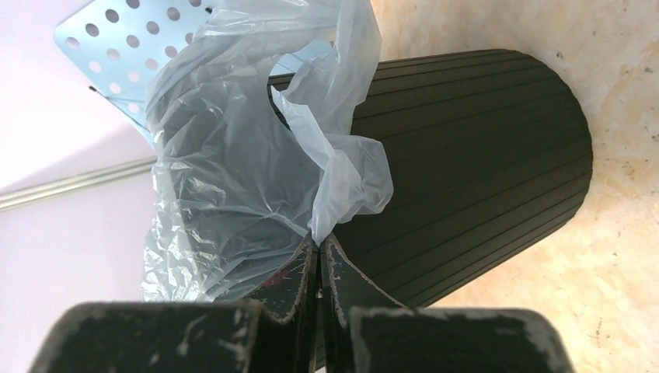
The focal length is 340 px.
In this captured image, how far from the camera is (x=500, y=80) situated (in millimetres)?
233

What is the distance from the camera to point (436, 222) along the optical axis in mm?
190

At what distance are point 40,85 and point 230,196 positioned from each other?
26.79 inches

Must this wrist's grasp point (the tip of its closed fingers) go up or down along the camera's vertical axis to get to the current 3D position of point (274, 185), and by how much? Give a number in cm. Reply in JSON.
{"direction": "up", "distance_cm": 2.2}

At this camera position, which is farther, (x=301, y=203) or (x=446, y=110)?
(x=446, y=110)

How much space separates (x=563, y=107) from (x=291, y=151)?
0.652 ft

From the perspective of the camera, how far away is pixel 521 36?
0.268m

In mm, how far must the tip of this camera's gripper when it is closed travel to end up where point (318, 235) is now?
16

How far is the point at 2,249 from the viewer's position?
2.542 ft

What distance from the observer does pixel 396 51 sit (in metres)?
0.431

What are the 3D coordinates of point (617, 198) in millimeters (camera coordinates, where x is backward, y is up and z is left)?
(-237, -7, -205)

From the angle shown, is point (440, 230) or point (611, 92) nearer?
point (440, 230)

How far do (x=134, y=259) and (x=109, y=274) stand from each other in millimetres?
61

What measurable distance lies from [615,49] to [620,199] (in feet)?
0.334

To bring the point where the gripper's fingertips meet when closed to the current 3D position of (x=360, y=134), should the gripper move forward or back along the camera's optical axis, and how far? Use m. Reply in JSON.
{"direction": "forward", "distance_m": 0.034}

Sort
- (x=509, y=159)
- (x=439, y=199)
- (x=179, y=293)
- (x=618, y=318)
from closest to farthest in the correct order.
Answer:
(x=179, y=293), (x=439, y=199), (x=509, y=159), (x=618, y=318)

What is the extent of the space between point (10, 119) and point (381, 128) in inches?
31.28

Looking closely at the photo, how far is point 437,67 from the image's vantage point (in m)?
0.233

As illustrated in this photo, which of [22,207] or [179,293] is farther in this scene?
[22,207]

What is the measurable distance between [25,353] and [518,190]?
101.1 centimetres

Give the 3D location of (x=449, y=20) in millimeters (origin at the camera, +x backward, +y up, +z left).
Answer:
(-333, 168, -119)

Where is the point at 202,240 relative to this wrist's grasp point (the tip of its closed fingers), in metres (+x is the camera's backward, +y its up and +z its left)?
(-0.010, -0.004, 0.057)

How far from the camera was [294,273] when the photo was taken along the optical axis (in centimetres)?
9.4

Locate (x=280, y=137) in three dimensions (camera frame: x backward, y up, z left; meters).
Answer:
(-0.176, 0.027, 0.025)

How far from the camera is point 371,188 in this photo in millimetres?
166

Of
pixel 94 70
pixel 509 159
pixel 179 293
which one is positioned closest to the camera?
pixel 179 293

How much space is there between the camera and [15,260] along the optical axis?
0.773m
